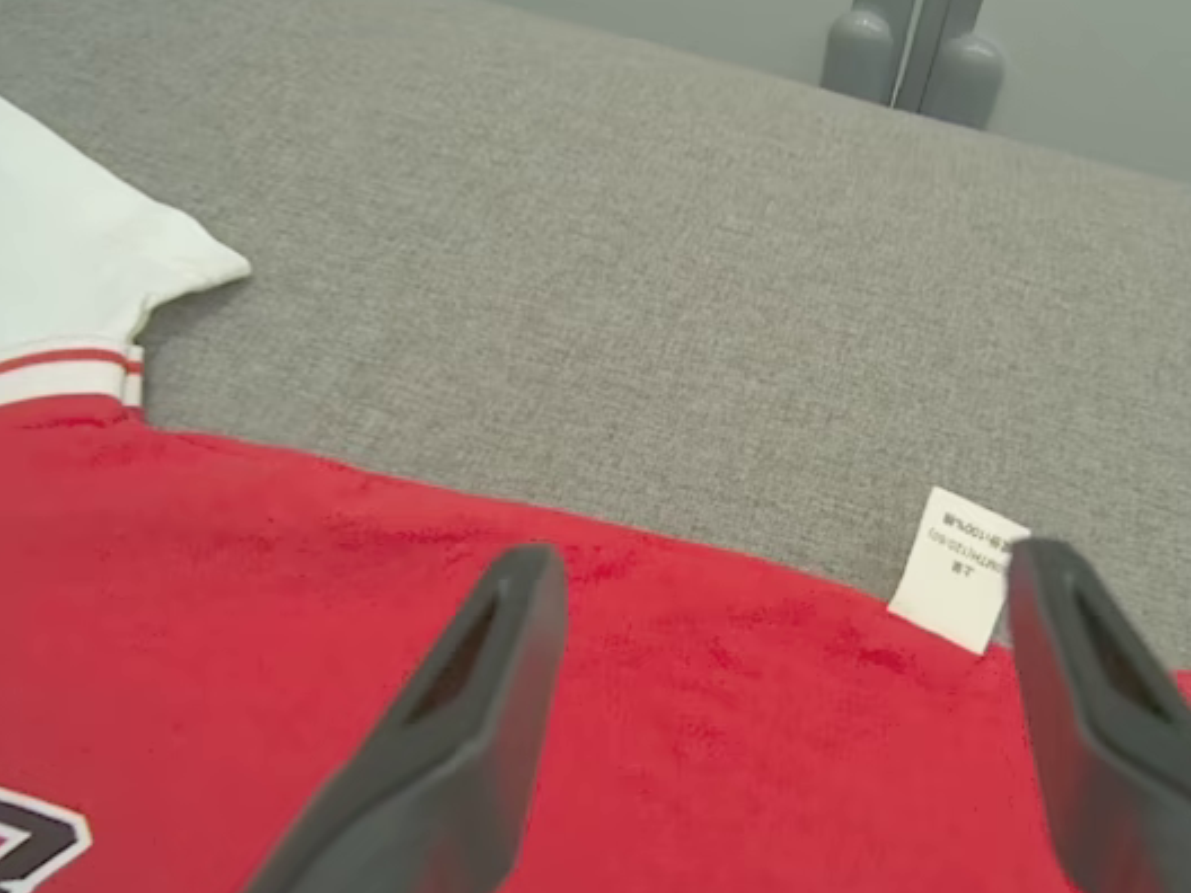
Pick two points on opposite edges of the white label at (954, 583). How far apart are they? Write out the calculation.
Real size ≈ 3.1 cm
Edges: (936, 633), (983, 508)
Size in the image = √((983 − 936)² + (633 − 508)²) = 134 px
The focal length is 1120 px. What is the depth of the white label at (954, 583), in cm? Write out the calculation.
Distance from the camera = focal length × real size ÷ size in the image = 1120 × 3.1 ÷ 134 = 25.9 cm
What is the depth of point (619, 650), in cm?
24.1
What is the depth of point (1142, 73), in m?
0.645
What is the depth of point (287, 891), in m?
0.069
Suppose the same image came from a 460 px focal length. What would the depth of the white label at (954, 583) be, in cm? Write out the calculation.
Distance from the camera = focal length × real size ÷ size in the image = 460 × 3.1 ÷ 134 = 10.6 cm
